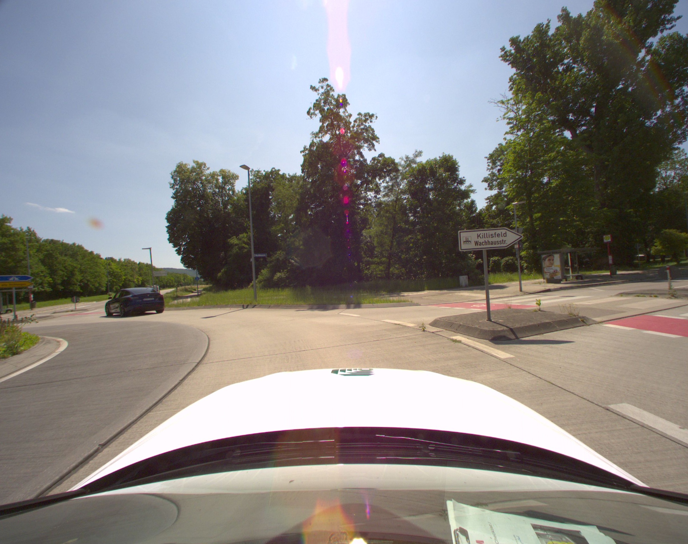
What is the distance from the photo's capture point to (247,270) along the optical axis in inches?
1473

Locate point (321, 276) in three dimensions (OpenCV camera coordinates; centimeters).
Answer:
(-284, 62, 2686)

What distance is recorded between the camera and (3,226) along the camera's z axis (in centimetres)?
4236

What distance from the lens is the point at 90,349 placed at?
236 inches

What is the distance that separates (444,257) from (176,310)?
20994 mm

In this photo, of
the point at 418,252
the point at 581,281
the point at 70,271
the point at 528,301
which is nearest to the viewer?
the point at 528,301

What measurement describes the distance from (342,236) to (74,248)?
3362 inches

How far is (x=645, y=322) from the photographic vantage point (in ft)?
20.3

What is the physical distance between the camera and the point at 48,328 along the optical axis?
34.3 feet

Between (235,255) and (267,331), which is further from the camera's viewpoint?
(235,255)

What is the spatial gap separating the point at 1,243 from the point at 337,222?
191 ft

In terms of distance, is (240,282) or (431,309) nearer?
(431,309)

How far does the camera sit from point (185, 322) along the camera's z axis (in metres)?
10.2

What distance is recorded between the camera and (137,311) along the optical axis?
45.2ft

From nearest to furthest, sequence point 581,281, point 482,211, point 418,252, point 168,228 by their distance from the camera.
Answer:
point 581,281, point 418,252, point 168,228, point 482,211

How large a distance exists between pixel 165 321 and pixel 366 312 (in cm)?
827

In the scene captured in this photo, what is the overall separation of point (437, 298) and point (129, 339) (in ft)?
42.8

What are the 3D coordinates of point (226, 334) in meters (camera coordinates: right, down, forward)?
(-3.45, 1.77, 7.24)

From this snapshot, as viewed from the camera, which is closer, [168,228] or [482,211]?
[168,228]

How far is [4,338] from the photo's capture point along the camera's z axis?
216 inches

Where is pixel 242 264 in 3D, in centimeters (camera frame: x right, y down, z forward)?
(-1545, -83, 3739)

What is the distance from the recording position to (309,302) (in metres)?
13.6

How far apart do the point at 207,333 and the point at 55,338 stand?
4.58 m
